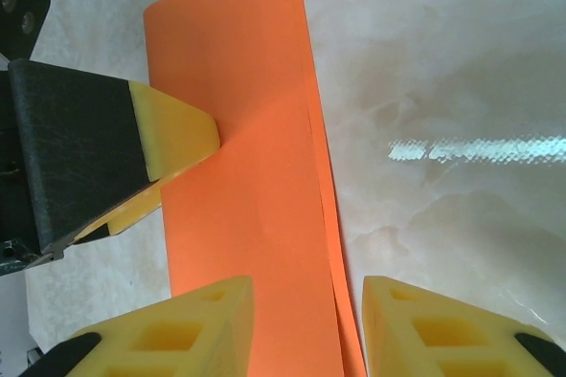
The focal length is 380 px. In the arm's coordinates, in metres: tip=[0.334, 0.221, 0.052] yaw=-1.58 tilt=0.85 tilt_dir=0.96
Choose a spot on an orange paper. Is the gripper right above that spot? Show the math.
Orange paper: at (252, 211)
Spot straight below the gripper: (398, 256)
Gap right in the picture ≈ -0.062 m
Gap up in the picture ≈ 0.008 m
Picture right, in the arm's axes = (cos(yaw), sin(yaw)) = (cos(-1.58), sin(-1.58)) = (-0.009, -1.000)
Picture up, in the arm's axes = (-sin(yaw), cos(yaw)) = (1.000, -0.009)
Move = gap right · picture right + gap up · picture up = -0.062 · (-0.009, -1.000) + 0.008 · (1.000, -0.009) = (0.009, 0.062) m
New position = tip + move = (0.334, 0.221) + (0.009, 0.062) = (0.343, 0.283) m
Length of the move = √(0.009² + 0.062²) = 0.063 m
Lined up (within 0.02 m)? 0.063 ≥ 0.02, so no
